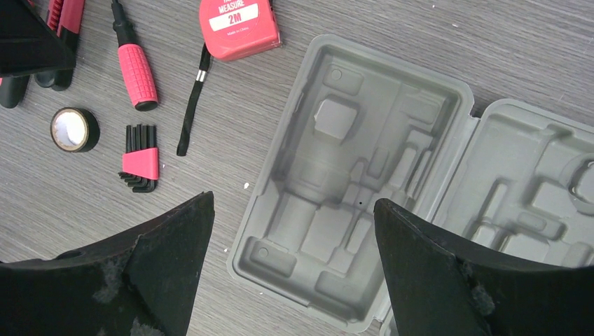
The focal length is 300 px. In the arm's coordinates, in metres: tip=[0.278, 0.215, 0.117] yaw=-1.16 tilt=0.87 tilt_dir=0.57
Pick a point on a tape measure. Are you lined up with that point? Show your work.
Tape measure: pixel (238, 21)
Where the gripper would land, going straight down: (317, 186)
Offset right in the picture: about -0.060 m
Offset up in the picture: about 0.129 m
Picture right, in the arm's axes = (cos(yaw), sin(yaw)) = (cos(-1.16), sin(-1.16)) = (0.399, -0.917)
Picture up, in the arm's axes = (-sin(yaw), cos(yaw)) = (0.917, 0.399)
Move = offset right * picture right + offset up * picture up = -0.060 * (0.399, -0.917) + 0.129 * (0.917, 0.399) = (0.094, 0.106) m
Goal = tip + move = (0.278, 0.215) + (0.094, 0.106) = (0.372, 0.321) m
Distance to move = sqrt(0.094^2 + 0.106^2) = 0.142 m
Lined up (within 0.02 m)? 0.142 >= 0.02, so no
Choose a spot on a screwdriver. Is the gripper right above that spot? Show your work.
Screwdriver: pixel (136, 73)
Where the gripper would land, going straight down: (317, 186)
Offset right in the picture: about -0.150 m
Offset up in the picture: about 0.094 m
Picture right, in the arm's axes = (cos(yaw), sin(yaw)) = (cos(-1.16), sin(-1.16)) = (0.399, -0.917)
Picture up, in the arm's axes = (-sin(yaw), cos(yaw)) = (0.917, 0.399)
Move = offset right * picture right + offset up * picture up = -0.150 * (0.399, -0.917) + 0.094 * (0.917, 0.399) = (0.026, 0.175) m
Goal = tip + move = (0.278, 0.215) + (0.026, 0.175) = (0.304, 0.390) m
Distance to move = sqrt(0.026^2 + 0.175^2) = 0.177 m
Lined up (within 0.02 m)? 0.177 >= 0.02, so no
